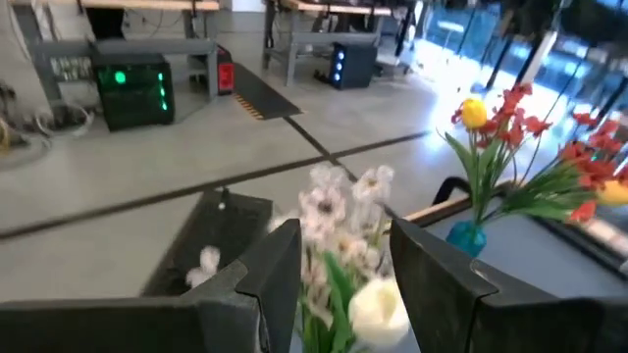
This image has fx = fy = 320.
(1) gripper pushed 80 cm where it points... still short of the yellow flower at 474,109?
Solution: No
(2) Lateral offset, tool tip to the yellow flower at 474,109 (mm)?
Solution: 217 mm right to line up with the yellow flower at 474,109.
